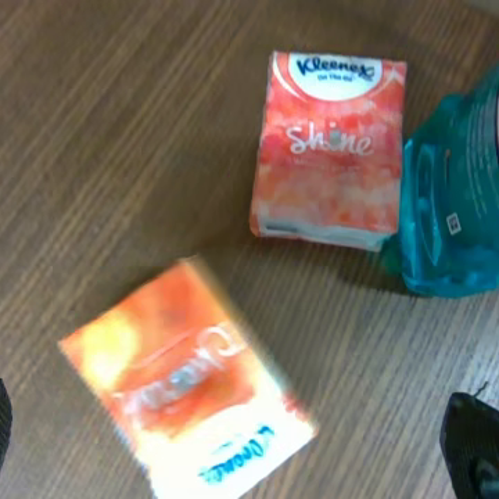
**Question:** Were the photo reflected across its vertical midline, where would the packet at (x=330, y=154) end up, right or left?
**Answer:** Left.

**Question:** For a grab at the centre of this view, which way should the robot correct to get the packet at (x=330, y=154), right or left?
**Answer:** Right.

